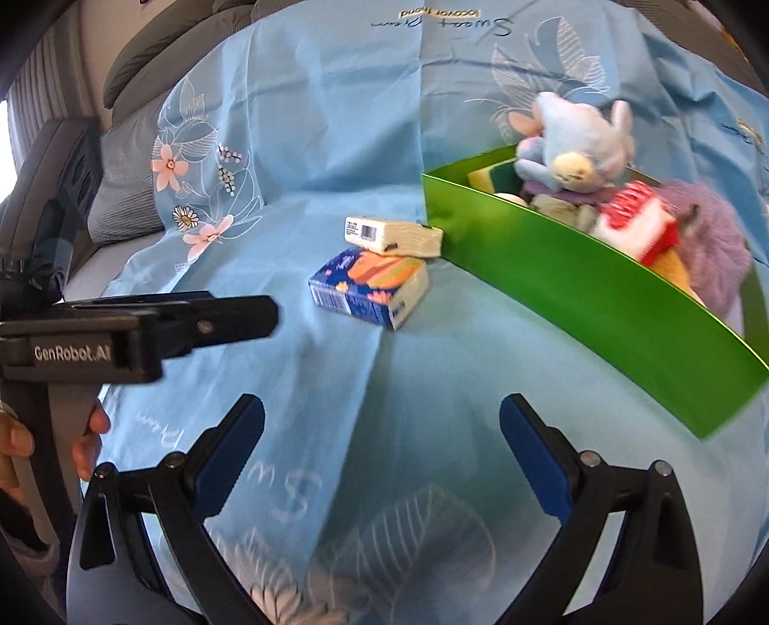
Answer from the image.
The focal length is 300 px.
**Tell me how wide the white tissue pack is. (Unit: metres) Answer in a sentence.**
For the white tissue pack, the width is 0.025 m.

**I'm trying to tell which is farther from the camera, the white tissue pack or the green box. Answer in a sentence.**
Comparing the white tissue pack with the green box, the object at greater depth is the white tissue pack.

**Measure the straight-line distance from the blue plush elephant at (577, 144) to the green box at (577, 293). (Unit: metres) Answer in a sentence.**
A straight line from the blue plush elephant to the green box would be 0.100 m long.

